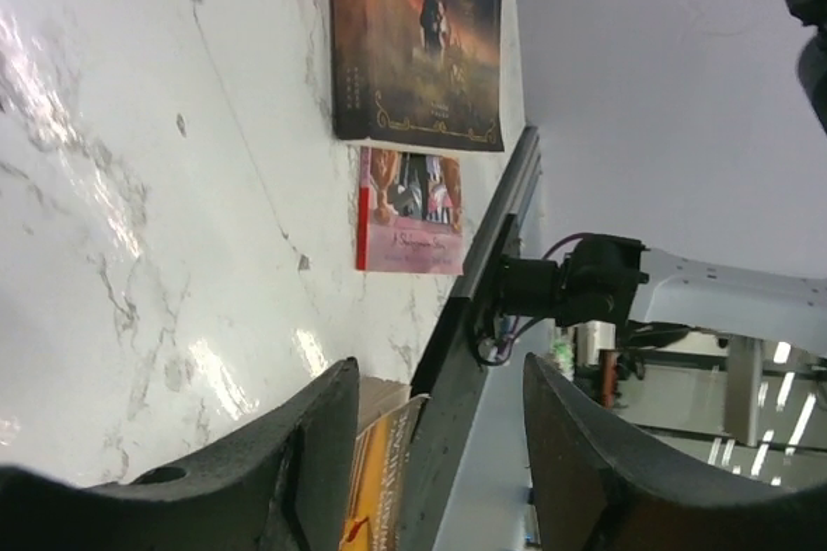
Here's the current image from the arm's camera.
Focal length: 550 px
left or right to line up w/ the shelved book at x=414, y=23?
left
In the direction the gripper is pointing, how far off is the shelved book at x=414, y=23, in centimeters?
22.3
